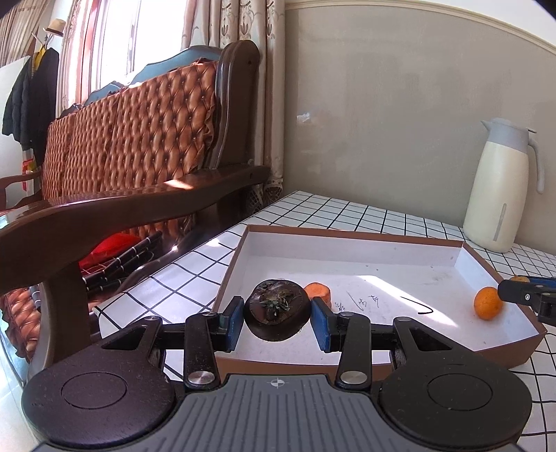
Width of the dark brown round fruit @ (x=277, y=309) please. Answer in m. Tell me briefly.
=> The width of the dark brown round fruit @ (x=277, y=309) is 0.034 meters.
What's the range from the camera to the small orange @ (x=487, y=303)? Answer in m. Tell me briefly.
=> The camera sees the small orange @ (x=487, y=303) at a depth of 0.223 meters.
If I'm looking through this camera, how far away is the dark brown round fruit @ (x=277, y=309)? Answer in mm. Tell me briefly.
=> The dark brown round fruit @ (x=277, y=309) appears at a camera distance of 130 millimeters.
